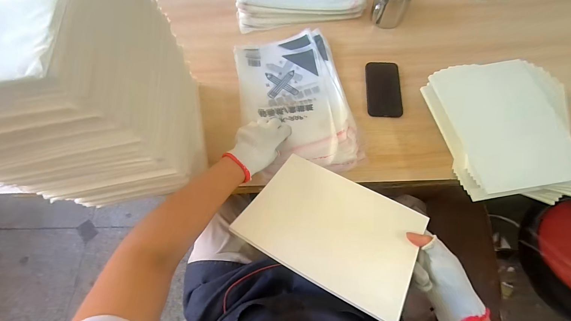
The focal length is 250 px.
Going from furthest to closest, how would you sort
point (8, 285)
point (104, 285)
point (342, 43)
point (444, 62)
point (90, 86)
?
point (8, 285)
point (342, 43)
point (444, 62)
point (104, 285)
point (90, 86)

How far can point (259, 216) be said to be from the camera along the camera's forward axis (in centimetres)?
43.0

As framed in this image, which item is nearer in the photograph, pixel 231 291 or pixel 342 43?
pixel 231 291

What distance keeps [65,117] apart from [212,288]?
0.41 meters

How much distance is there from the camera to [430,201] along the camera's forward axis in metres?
1.18

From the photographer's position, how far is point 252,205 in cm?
43.5

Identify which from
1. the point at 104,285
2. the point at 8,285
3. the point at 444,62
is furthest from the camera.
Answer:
the point at 8,285

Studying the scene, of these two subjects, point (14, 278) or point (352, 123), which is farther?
point (14, 278)

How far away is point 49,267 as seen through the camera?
4.135ft

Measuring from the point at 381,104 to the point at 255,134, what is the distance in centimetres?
30.2

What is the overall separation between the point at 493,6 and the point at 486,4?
20mm

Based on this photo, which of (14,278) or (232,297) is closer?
(232,297)

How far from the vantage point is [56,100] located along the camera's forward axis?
0.19 metres

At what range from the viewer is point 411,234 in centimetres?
38.8

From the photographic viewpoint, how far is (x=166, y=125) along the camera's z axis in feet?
1.16

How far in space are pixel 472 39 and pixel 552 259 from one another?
0.61 meters

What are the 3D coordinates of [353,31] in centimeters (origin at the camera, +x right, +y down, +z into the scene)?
(18.3, -34.6, 68.4)

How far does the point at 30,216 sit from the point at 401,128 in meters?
1.74

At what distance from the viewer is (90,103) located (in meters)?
0.20

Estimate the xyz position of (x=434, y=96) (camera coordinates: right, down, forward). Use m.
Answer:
(0.307, -0.132, 0.523)

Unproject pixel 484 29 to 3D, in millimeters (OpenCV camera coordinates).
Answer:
(537, -355, 688)

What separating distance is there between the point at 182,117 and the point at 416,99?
484 mm

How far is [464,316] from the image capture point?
33.7 cm
